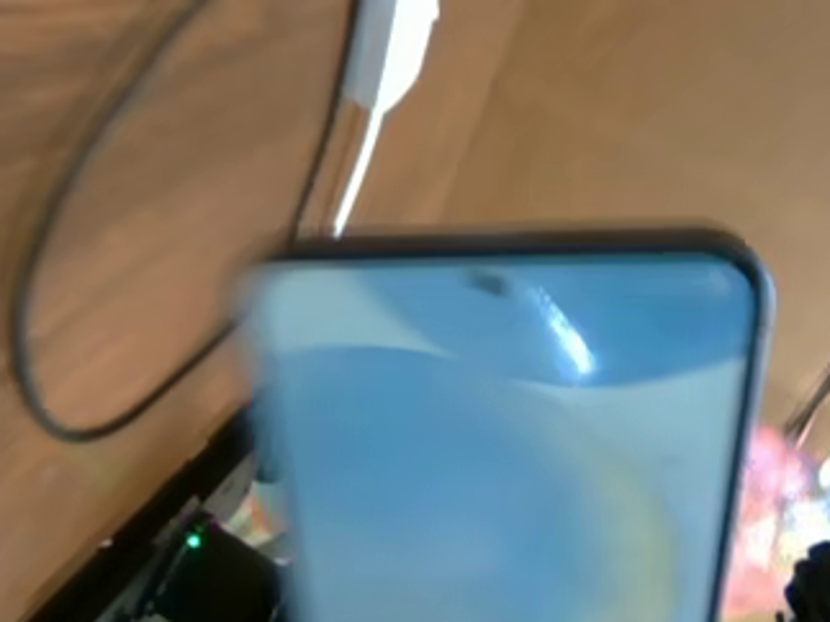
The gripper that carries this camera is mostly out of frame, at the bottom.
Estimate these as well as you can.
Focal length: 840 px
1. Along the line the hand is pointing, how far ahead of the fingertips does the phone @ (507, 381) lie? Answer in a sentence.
The remaining forward travel before the fingers are even with the phone is 3.3 centimetres.
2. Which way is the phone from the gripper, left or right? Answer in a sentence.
The lateral correction needed for the phone is to the right.
